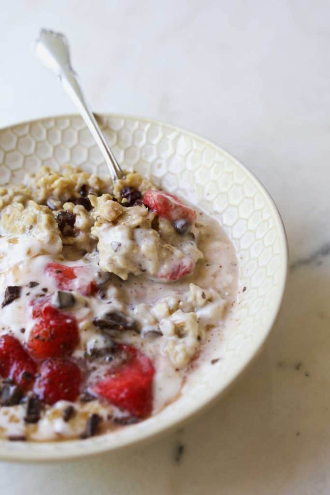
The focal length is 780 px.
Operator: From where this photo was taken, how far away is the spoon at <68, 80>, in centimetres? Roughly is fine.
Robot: Estimated at 46 centimetres.
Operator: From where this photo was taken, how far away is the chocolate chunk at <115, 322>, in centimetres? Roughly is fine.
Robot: Estimated at 36 centimetres.
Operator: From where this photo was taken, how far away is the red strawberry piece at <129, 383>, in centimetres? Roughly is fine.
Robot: Estimated at 34 centimetres.
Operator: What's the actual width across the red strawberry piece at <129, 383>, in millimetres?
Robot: Just about 26 millimetres.
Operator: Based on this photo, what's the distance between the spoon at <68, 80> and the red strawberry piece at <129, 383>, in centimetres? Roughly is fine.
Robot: approx 20 centimetres
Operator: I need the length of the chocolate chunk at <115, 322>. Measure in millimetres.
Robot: Best guess, 20 millimetres.
